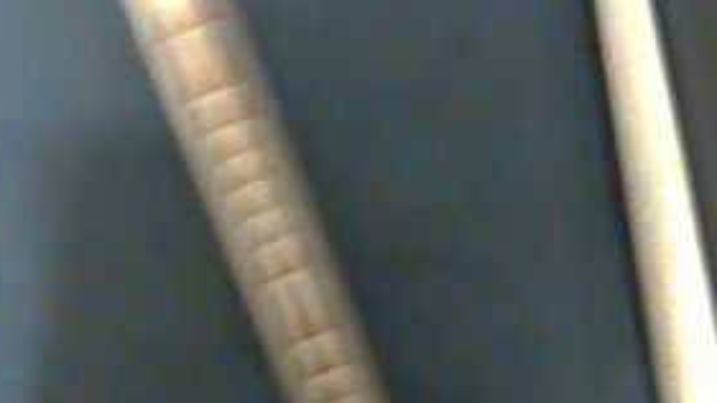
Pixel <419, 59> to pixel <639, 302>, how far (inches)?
approximately 1.6 inches
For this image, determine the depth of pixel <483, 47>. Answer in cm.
approximately 10.2 centimetres
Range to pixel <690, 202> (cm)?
approximately 9.9 centimetres
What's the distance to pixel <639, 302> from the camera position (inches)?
approximately 4.0 inches
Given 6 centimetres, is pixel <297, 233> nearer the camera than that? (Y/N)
N
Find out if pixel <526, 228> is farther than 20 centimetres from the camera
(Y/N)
N
